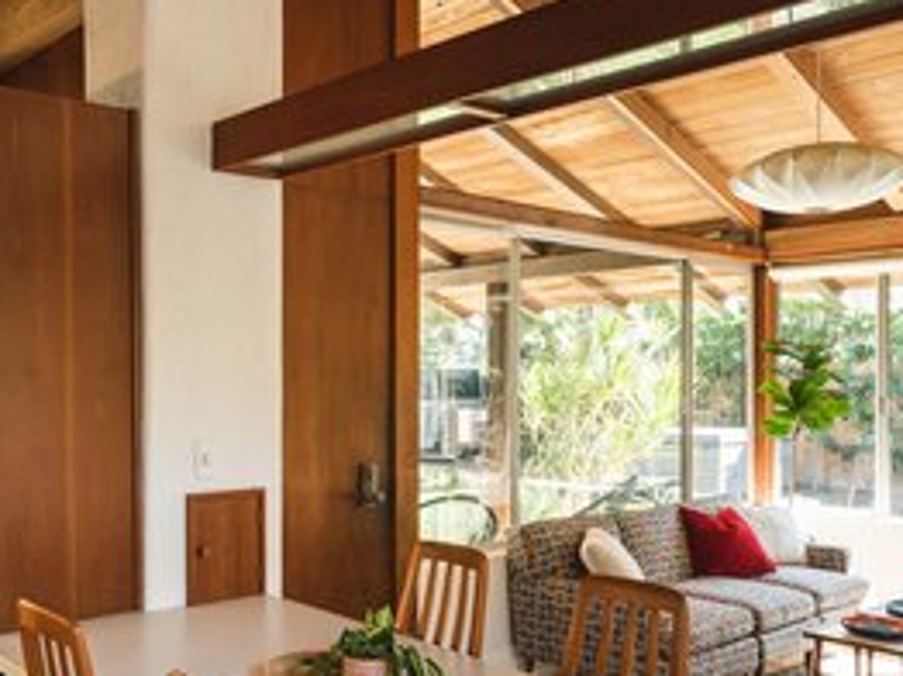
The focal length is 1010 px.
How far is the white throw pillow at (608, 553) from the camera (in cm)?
460.2
